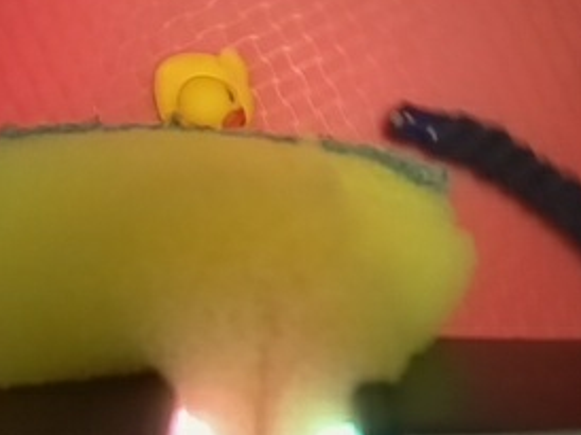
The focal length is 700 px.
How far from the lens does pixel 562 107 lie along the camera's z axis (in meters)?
0.258

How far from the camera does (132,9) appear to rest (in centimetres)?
23.1

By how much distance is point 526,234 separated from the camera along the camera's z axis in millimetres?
262

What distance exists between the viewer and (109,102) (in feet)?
0.769

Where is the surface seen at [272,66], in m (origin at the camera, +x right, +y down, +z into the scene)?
(-0.006, -0.052, 0.240)

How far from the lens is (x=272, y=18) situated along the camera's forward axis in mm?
238

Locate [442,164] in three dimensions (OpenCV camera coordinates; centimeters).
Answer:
(5.4, -1.9, 25.1)

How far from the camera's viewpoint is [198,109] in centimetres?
21.0

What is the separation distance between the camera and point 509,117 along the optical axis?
0.837 feet

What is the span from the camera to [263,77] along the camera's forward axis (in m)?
0.240
